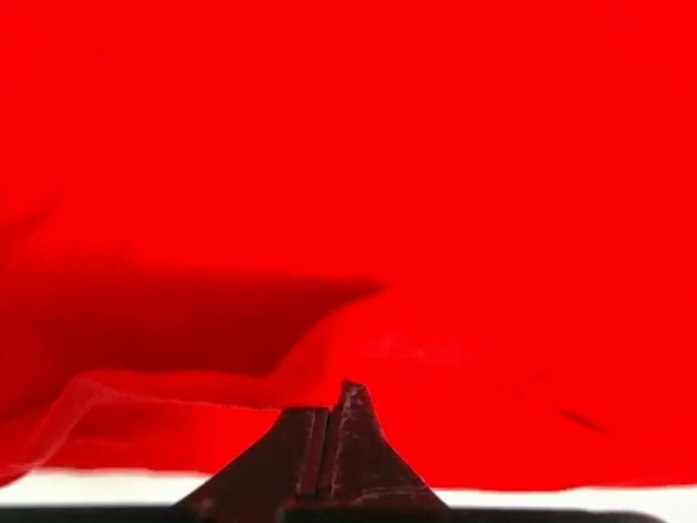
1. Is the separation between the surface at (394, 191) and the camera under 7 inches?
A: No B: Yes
A
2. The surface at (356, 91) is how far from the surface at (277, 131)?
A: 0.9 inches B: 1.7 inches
B
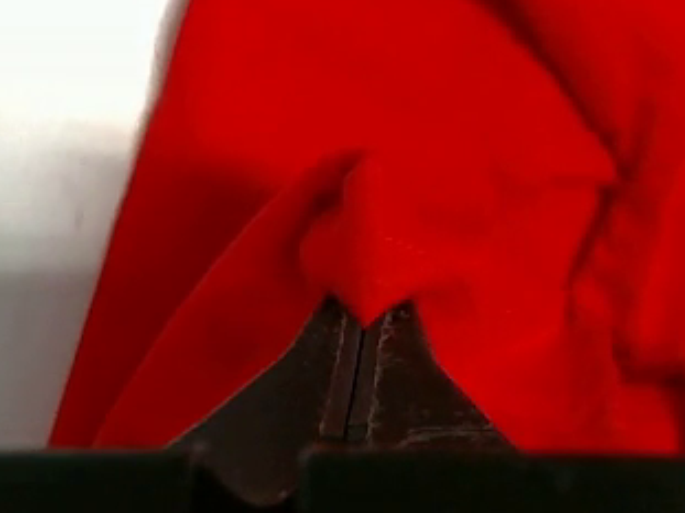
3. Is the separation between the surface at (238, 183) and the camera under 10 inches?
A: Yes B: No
A
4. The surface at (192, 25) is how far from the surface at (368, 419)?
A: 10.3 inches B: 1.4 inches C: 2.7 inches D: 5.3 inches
D
